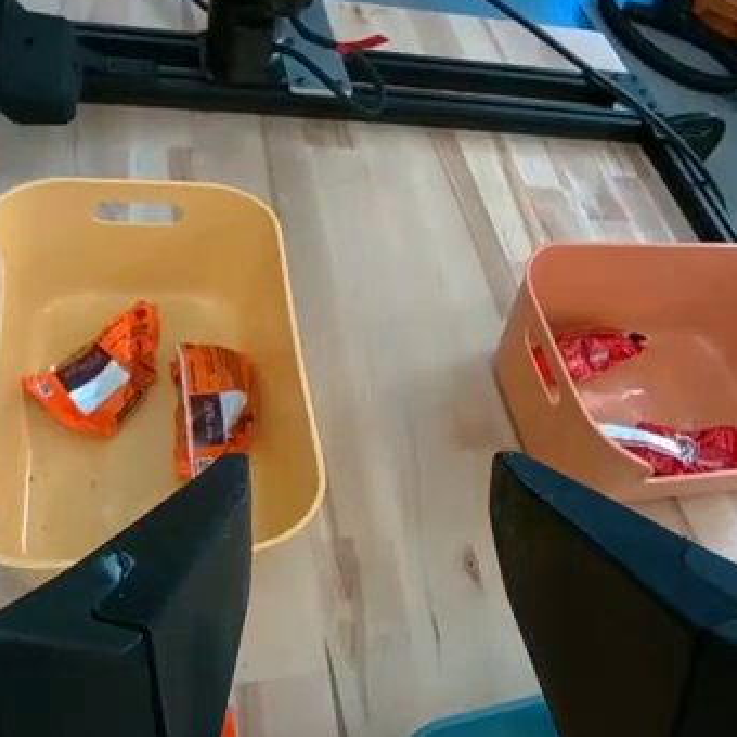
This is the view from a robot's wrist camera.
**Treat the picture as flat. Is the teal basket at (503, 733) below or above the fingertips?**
below

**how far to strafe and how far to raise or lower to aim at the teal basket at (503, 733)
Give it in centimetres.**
right 5.6; down 16.1

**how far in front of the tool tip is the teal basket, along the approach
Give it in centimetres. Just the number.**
9.9

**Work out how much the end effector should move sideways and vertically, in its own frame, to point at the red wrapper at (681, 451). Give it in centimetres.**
right 18.2; down 11.9

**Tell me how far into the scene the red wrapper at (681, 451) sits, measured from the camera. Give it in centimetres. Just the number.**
37.9

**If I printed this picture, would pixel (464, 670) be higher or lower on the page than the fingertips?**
lower

